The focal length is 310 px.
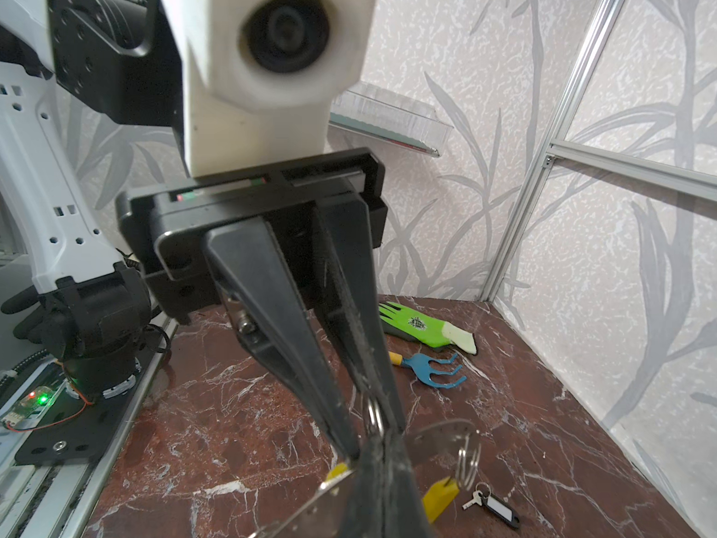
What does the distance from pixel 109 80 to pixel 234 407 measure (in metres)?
0.371

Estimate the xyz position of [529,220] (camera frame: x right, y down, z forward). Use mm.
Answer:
(437, -115, 762)

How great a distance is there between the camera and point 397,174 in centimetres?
69.5

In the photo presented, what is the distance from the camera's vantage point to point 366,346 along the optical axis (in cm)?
10.4

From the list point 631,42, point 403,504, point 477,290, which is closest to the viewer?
point 403,504

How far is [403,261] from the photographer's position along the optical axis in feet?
2.620

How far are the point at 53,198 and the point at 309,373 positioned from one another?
368 millimetres

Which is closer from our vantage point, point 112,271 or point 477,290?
point 112,271

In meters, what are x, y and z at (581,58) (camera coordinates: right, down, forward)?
(0.475, -0.419, 0.629)

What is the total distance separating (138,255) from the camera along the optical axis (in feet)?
0.377

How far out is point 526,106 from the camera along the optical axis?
26.25 inches

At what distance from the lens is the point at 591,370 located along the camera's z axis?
1.896 ft

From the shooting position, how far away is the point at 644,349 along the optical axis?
0.496 meters

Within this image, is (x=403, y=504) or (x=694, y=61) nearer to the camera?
(x=403, y=504)

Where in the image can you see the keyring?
(501, 510)

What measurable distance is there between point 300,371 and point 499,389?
55.5 cm

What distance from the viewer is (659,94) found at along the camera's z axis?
50.3 centimetres

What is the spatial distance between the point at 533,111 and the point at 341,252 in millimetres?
765
